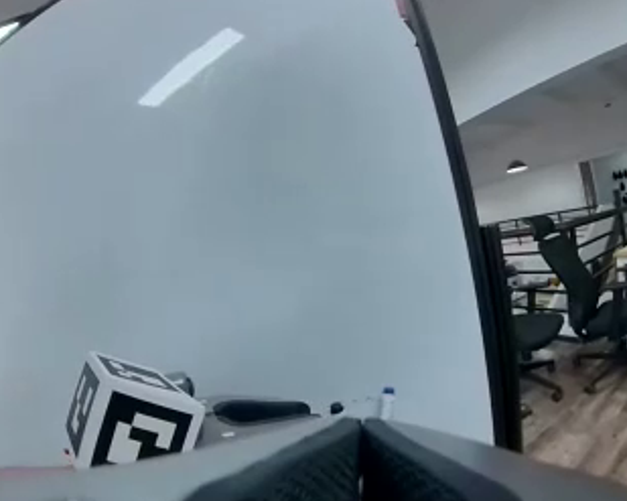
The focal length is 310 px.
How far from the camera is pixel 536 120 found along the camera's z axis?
322.7cm

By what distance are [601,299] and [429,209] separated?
222.5 cm

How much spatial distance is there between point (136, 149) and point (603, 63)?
9.689ft

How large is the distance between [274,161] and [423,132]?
0.587 ft

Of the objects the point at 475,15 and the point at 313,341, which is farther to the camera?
the point at 475,15

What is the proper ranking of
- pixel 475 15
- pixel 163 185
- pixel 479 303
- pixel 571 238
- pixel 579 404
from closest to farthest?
pixel 479 303
pixel 163 185
pixel 579 404
pixel 571 238
pixel 475 15

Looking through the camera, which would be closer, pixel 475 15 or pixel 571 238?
pixel 571 238

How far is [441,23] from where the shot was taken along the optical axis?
98.64 inches

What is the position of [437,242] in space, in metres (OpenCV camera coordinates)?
(0.144, -0.010, 0.339)

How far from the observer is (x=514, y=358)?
1.056 feet

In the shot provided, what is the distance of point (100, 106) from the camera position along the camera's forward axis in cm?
38.6

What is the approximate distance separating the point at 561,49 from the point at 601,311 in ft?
6.512

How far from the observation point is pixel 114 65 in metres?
0.383

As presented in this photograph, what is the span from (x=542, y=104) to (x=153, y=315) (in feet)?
14.976

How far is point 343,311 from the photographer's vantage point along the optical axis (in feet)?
1.153

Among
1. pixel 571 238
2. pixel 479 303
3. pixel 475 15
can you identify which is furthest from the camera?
pixel 475 15

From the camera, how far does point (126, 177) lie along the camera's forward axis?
0.380 metres

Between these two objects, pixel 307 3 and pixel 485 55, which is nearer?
pixel 307 3

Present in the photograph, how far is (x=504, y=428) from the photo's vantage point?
32.6cm

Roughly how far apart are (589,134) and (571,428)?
147.30 inches

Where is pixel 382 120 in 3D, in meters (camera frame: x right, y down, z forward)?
(0.079, -0.156, 0.344)

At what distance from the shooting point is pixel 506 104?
2.370 m

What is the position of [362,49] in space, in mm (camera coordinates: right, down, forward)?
(54, -253, 346)
